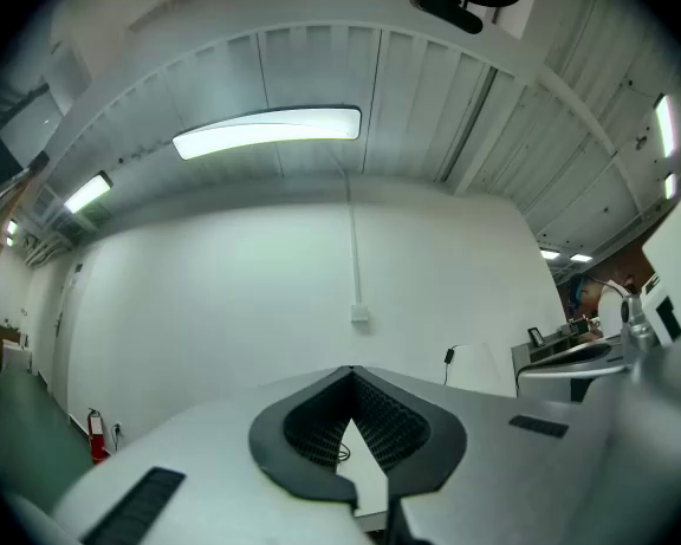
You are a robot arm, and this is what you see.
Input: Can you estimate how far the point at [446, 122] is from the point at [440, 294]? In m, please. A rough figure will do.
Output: Roughly 1.30 m.
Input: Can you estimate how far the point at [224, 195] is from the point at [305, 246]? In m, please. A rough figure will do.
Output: Roughly 0.96 m.
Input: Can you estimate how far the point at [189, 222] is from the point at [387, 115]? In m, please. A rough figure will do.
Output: Roughly 1.73 m.
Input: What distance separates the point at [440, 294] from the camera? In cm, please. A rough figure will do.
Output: The camera is 99 cm from the point at [440, 294].
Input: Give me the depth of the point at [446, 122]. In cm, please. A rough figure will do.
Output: 99 cm from the camera.
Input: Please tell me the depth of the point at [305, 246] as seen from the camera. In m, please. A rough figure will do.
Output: Close to 1.12 m.
